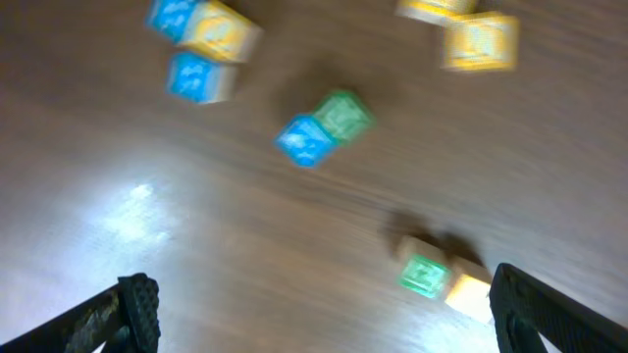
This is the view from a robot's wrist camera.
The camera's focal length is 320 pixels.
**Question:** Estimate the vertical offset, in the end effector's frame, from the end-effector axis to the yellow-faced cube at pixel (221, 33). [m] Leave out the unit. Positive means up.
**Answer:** 0.065

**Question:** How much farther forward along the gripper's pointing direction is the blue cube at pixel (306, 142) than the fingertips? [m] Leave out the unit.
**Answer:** 0.151

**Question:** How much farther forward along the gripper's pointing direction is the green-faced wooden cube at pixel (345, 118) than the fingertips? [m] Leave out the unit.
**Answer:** 0.149

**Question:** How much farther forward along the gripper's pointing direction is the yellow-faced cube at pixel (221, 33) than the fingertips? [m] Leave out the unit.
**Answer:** 0.173

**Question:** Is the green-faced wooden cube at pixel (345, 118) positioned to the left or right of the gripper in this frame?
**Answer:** right

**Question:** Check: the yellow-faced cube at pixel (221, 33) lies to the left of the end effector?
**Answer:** yep

